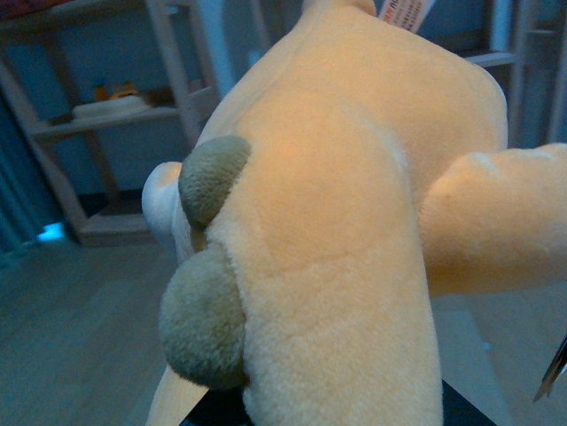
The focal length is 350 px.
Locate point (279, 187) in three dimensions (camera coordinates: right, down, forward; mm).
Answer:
(-1, -5, 65)

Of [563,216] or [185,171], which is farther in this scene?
[563,216]

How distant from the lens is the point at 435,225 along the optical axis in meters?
0.097

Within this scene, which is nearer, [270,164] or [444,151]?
[270,164]

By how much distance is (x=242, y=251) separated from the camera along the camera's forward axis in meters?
0.063

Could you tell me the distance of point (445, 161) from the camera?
104 millimetres

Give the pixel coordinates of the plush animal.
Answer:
[353,222]

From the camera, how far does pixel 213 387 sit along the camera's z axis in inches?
2.44

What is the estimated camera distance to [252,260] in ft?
0.203

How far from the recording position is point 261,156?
6.8 cm

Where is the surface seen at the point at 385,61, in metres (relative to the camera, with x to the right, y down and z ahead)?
(0.032, -0.048, 0.109)

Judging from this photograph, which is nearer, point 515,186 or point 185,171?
point 185,171

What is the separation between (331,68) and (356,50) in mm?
16

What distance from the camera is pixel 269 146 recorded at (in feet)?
0.228

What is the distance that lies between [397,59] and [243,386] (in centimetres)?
10.3

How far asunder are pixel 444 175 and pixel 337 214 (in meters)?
0.053

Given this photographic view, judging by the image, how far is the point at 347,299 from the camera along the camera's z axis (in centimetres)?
6.3
